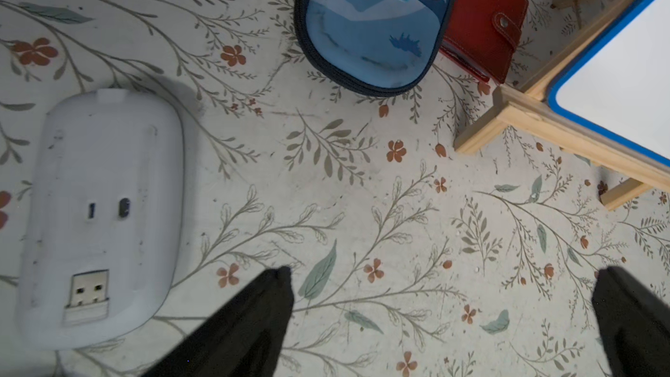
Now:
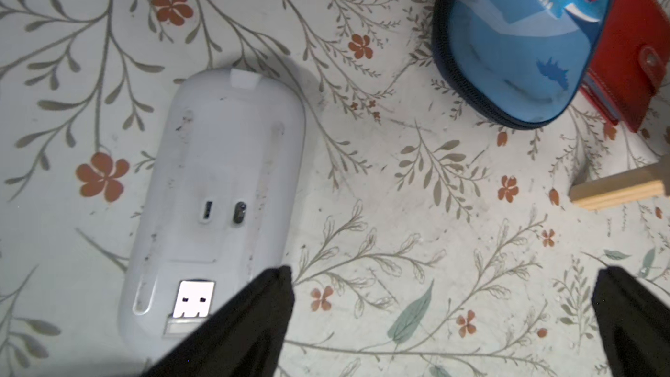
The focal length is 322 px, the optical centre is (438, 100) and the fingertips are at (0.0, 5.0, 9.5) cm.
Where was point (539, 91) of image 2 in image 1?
[394, 61]
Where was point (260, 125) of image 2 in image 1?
[132, 130]
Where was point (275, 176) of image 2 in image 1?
[155, 170]
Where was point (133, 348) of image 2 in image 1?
[35, 345]
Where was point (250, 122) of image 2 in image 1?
[121, 129]
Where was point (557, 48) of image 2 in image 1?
[407, 24]
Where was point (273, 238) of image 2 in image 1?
[162, 223]
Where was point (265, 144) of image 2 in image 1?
[141, 145]
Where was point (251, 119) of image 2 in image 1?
[122, 126]
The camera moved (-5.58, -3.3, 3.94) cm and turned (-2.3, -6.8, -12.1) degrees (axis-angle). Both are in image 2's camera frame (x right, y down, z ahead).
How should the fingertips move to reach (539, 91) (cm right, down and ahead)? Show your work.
Same point in image 1: (394, 61)
Lens distortion: small
Without the rotation = (394, 61) rotated by (2.3, 6.8, 12.1) degrees = (443, 44)
Shift in x = 443 - 539 = -96 px
Pixels from centre = 443 - 438 = 5 px
Depth = (focal length * move right - pixels from centre * move ahead) / shift = (322 * (-5.58) - 5 * 3.94) / (-96) = (-1796.76 - 19.7) / (-96) = -1816.46 / (-96) = 18.9 cm
Right of the camera = (x - centre x) * depth / focal length = (539 - 438) * 18.9 / 322 = 5.9 cm
Down from the camera = (y - centre y) * depth / focal length = (91 - 100) * 18.9 / 322 = -0.5 cm
From the fingertips = (right, down, depth) - fingertips = (5.9, -0.5, 18.9) - (0.0, 5.0, 9.5) = (5.9, -5.5, 9.4) cm
Between the fingers? no
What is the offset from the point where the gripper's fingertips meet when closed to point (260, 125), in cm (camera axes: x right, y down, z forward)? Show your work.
Same point in image 1: (132, 130)
Lens distortion: small
Without the rotation = (132, 130) rotated by (2.3, 6.8, 12.1) degrees = (199, 60)
Shift in y = 60 - 125 = -65 px
Pixels from centre = 60 - 100 = -40 px
Depth = (focal length * move down - pixels from centre * move ahead) / shift = (322 * (-3.3) - (-40) * 3.94) / (-65) = (-1062.6 - (-157.6)) / (-65) = -905 / (-65) = 13.9 cm
Right of the camera = (x - centre x) * depth / focal length = (260 - 438) * 13.9 / 322 = -7.7 cm
Down from the camera = (y - centre y) * depth / focal length = (125 - 100) * 13.9 / 322 = 1.1 cm
From the fingertips = (right, down, depth) - fingertips = (-7.7, 1.1, 13.9) - (0.0, 5.0, 9.5) = (-7.7, -3.9, 4.4) cm
Between the fingers? no
